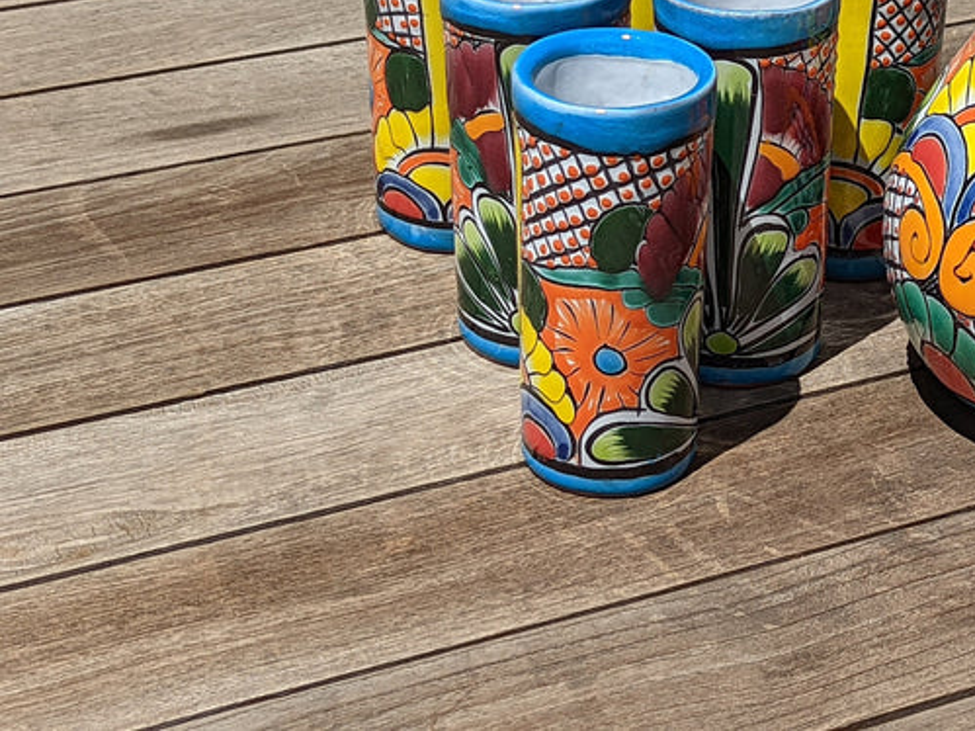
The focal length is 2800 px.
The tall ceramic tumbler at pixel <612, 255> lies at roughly 94cm from the camera.
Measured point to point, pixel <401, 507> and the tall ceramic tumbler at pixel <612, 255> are 13cm apart.
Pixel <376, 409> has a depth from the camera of 104cm.
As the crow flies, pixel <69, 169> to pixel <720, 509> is 37cm.
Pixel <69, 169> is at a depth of 119cm.
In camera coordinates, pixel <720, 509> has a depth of 99cm.
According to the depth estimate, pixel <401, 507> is 99cm from the camera.
